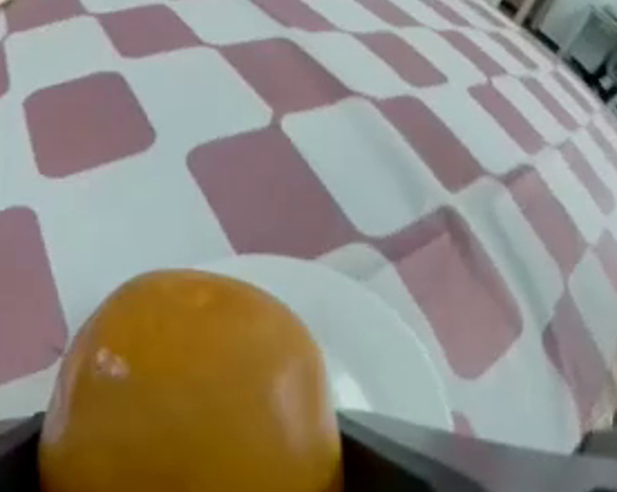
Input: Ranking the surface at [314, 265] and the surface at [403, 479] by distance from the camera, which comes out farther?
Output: The surface at [314, 265].
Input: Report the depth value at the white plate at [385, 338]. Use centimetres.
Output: About 14.7 centimetres.
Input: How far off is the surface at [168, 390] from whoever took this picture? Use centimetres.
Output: About 7.1 centimetres.
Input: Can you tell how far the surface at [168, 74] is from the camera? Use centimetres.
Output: About 19.6 centimetres.
